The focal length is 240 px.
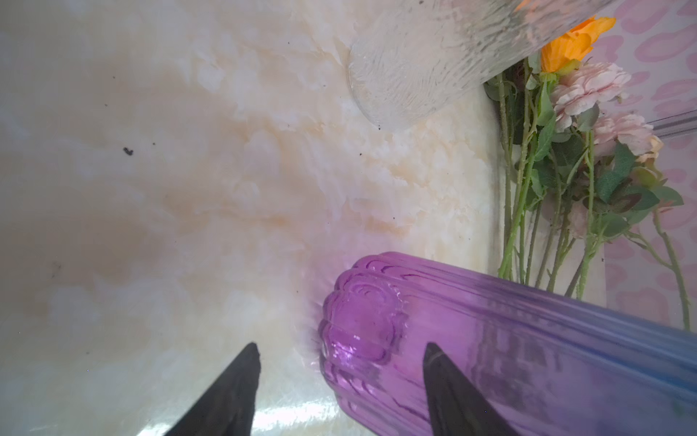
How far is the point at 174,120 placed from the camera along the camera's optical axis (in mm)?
138

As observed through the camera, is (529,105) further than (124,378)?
Yes

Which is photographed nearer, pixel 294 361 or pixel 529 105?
pixel 294 361

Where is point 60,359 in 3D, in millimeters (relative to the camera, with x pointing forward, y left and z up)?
(108, 123, -59)

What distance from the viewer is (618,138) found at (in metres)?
0.32

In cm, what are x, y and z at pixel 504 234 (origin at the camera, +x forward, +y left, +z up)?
(31.0, -21.0, -2.0)

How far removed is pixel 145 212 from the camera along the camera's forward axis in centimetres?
12.8

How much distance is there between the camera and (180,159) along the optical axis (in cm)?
13.8

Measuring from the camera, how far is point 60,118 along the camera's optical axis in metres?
0.11

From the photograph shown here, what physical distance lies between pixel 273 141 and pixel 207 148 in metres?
0.04

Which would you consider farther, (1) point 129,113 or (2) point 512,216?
(2) point 512,216

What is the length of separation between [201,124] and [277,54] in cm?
7.4

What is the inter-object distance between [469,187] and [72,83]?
331 millimetres

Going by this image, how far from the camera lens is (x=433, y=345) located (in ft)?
0.30

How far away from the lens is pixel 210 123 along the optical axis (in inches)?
5.80

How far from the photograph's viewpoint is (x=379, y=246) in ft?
0.68

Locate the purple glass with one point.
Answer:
[490, 340]
